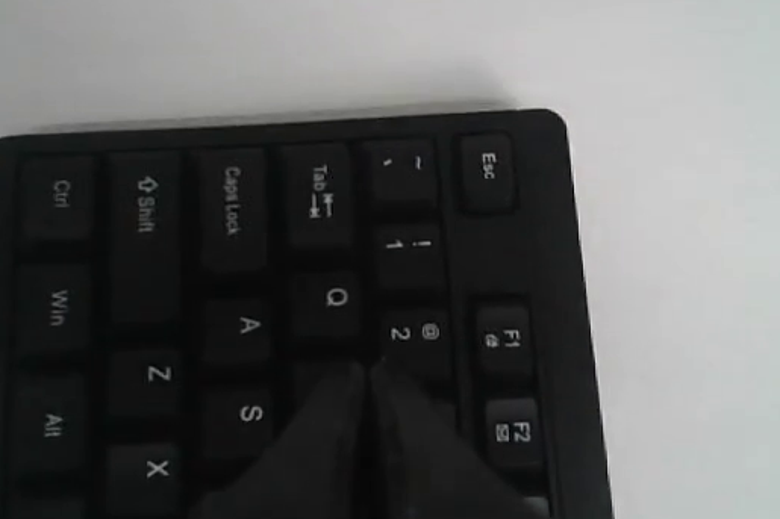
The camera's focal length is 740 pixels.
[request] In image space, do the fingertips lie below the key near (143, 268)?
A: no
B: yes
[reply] B
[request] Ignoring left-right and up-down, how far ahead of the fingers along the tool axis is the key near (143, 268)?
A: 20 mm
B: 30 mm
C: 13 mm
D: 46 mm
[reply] D
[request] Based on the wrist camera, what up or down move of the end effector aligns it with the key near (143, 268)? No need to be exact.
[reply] 14 mm up
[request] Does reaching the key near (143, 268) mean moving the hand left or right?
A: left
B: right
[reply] A
